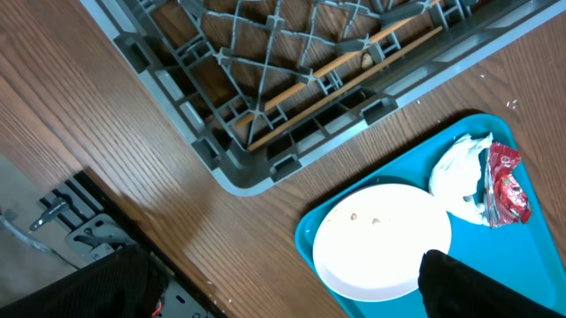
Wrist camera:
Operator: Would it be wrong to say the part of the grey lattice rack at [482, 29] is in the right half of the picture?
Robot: No.
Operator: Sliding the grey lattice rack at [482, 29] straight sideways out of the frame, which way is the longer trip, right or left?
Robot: Left.
